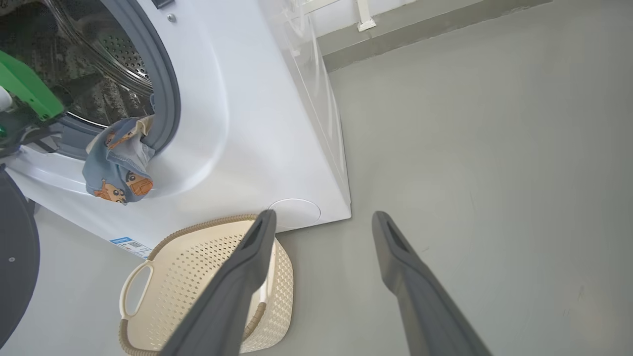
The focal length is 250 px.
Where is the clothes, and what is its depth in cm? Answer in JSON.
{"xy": [119, 158], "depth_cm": 35.3}
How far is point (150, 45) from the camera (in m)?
0.265
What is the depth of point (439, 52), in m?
0.834
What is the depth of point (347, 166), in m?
0.630
